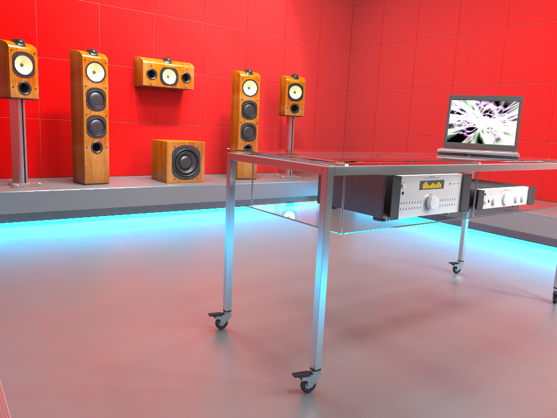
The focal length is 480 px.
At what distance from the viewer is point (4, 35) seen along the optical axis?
3.80 meters

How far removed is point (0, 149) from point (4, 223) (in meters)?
0.80

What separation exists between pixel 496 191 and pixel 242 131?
3026mm

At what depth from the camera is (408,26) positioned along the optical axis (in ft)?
17.1

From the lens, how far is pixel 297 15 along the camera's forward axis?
5384 millimetres

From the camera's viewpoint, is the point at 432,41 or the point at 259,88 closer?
the point at 259,88

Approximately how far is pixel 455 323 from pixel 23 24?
3867 mm

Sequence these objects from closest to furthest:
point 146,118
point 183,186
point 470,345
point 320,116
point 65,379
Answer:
1. point 65,379
2. point 470,345
3. point 183,186
4. point 146,118
5. point 320,116

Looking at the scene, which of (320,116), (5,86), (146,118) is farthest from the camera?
(320,116)

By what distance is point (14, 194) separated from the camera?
332cm

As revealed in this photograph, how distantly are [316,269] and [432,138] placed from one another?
405cm

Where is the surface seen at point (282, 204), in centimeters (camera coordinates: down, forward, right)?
(-2, 187, 2)

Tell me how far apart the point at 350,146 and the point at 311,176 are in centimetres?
97

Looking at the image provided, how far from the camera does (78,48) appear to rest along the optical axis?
13.5 feet

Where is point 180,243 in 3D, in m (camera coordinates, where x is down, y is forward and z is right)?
(0.22, 3.14, -0.64)

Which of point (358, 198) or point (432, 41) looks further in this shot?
point (432, 41)

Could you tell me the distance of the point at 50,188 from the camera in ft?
11.6

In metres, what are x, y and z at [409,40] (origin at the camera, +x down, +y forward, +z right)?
(-1.82, 5.20, 1.41)

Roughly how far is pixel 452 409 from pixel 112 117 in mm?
3873

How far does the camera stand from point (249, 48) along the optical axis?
16.7 ft

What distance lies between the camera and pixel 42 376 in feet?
4.78

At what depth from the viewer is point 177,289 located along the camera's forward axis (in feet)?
7.46

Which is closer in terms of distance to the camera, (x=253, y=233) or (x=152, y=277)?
(x=152, y=277)
